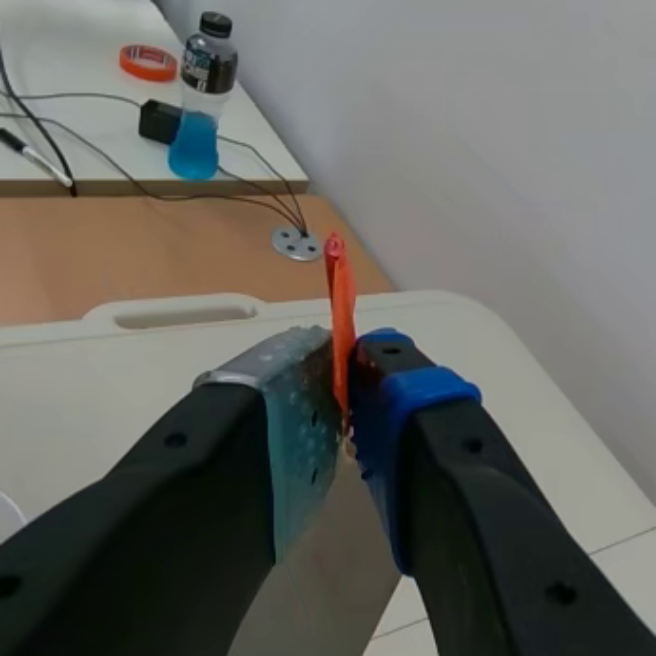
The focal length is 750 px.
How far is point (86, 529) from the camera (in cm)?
7.1
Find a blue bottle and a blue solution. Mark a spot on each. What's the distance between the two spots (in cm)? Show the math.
Blue bottle: pixel (210, 59), depth ≈ 92.0 cm
Blue solution: pixel (192, 160), depth ≈ 101.7 cm
Gap across the image ≈ 11.4 cm
Depth gap = 101.7 − 92.0 = 9.7 cm
Straight-line distance = √(gap across the image² + depth gap²) = √(11.4² + 9.7²) = 15.0 cm
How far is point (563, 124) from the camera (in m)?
0.744
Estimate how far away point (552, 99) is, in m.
0.751
